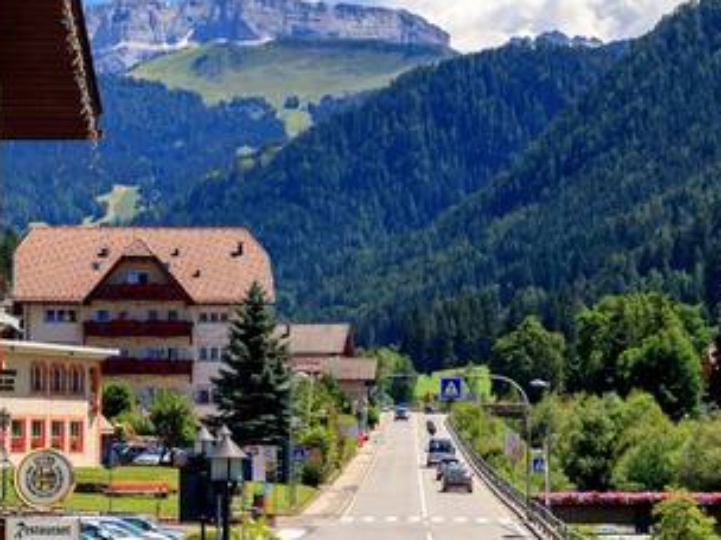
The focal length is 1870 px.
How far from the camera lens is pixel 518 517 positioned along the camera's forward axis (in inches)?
3101

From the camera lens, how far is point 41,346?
75876 mm

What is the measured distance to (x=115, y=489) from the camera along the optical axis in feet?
243

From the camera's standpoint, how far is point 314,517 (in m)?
75.8

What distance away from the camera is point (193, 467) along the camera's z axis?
110ft

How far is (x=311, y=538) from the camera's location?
6489cm
